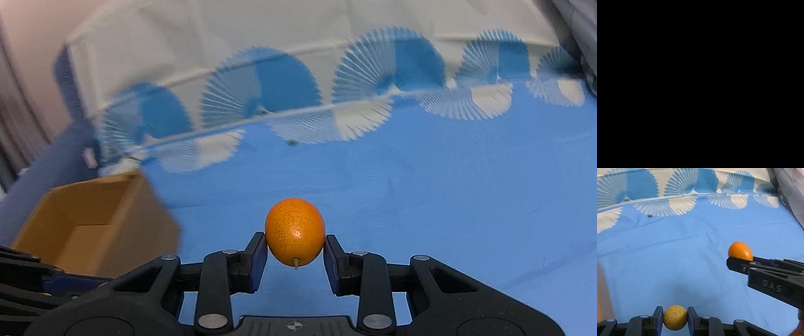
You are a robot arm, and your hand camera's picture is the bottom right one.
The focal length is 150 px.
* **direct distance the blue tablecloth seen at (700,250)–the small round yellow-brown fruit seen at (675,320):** 33.4 cm
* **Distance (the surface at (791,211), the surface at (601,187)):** 100.1 cm
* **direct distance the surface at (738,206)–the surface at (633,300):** 58.3 cm
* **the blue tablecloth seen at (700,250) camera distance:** 44.4 cm
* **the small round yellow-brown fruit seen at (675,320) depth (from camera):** 11.6 cm
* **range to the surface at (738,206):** 67.1 cm
